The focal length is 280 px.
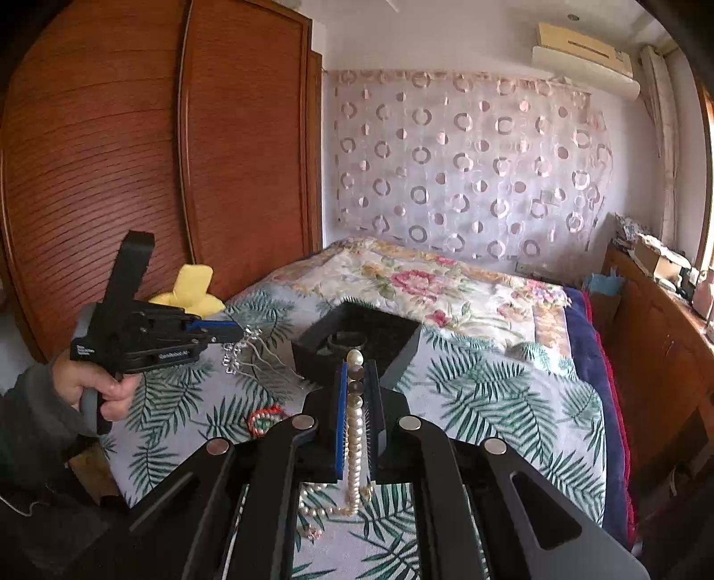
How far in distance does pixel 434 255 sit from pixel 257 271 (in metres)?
0.963

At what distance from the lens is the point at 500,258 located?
6.311ft

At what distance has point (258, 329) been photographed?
0.451 metres

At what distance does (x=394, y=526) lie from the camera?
0.183 meters

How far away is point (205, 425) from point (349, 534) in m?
0.209

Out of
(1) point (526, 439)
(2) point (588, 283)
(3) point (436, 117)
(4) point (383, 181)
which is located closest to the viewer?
(1) point (526, 439)

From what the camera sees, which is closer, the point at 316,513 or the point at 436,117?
the point at 316,513

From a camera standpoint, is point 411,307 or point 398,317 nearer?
point 398,317

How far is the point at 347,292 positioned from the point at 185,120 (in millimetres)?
933

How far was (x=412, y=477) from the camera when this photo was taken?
6.7 cm

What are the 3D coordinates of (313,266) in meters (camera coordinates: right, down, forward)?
(-0.195, -0.159, 1.260)

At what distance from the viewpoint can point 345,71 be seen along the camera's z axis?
5.709 ft

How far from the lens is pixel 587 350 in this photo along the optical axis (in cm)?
75.8

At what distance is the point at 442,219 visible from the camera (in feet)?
6.609

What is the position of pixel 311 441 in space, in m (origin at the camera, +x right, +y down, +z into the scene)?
(-0.013, 0.042, 0.074)

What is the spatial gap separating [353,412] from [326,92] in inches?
102.76

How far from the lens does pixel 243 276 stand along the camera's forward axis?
117.4cm
